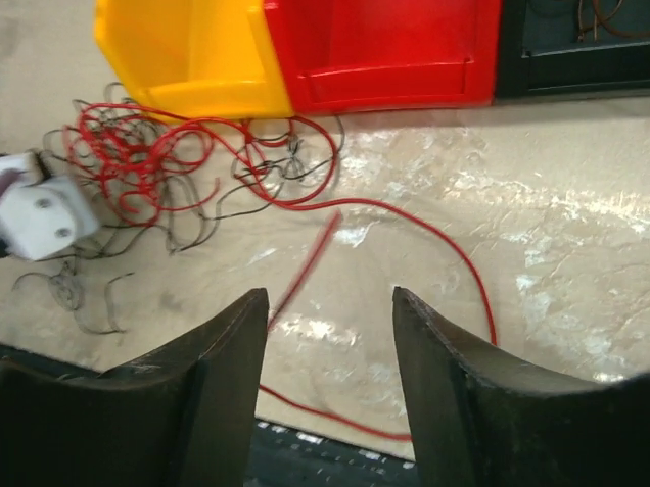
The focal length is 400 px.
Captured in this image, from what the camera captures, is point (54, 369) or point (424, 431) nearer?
point (424, 431)

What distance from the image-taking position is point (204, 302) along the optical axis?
0.32 metres

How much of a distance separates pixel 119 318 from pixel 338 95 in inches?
10.23

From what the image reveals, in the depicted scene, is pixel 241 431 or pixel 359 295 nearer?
pixel 241 431

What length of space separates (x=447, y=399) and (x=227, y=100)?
24.6cm

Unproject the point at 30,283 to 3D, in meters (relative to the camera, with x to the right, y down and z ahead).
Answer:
(-0.281, 0.038, 0.384)

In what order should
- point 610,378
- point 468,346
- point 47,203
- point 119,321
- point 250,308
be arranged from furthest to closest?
point 119,321 → point 47,203 → point 610,378 → point 250,308 → point 468,346

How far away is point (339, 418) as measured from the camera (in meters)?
0.27

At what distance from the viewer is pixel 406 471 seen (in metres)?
0.25

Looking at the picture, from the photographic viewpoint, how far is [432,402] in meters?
0.09

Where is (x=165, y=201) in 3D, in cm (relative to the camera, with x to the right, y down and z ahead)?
(-13.1, -3.4, 33.2)

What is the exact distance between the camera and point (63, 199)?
245 mm

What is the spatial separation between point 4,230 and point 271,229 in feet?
0.53

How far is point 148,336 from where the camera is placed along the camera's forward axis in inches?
13.07

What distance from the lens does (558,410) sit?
0.04 metres

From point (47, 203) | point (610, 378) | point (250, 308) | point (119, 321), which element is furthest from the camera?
point (119, 321)

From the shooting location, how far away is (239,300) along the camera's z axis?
127 mm

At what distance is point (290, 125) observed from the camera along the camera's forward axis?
294 millimetres

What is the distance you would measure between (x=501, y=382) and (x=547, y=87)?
199mm

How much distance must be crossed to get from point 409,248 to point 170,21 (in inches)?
9.71

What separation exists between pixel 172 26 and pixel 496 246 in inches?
11.23

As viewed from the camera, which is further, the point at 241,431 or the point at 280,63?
the point at 280,63

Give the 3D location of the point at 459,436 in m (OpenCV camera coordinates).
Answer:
(0.023, 0.033, 0.068)
